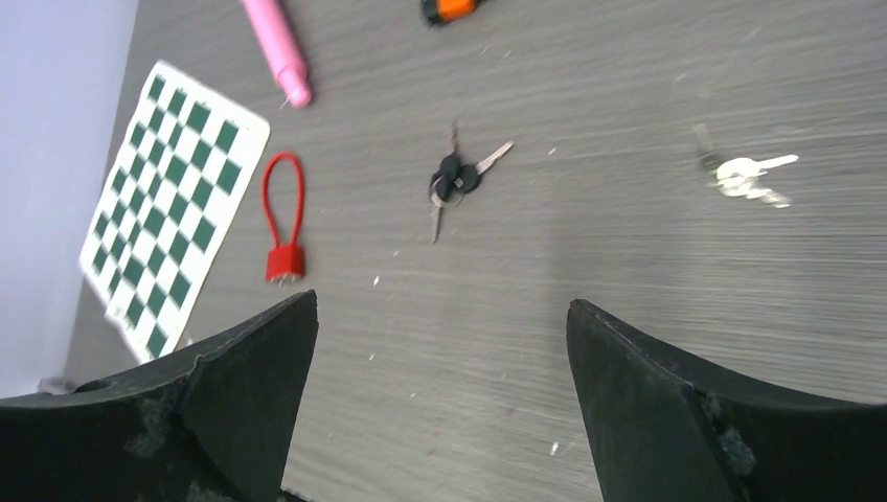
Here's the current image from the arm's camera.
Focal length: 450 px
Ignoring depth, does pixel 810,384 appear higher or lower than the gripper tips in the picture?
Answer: lower
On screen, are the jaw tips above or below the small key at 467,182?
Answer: below
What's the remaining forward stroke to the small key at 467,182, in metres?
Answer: 0.171
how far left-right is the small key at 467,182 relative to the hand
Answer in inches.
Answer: 0.7 right
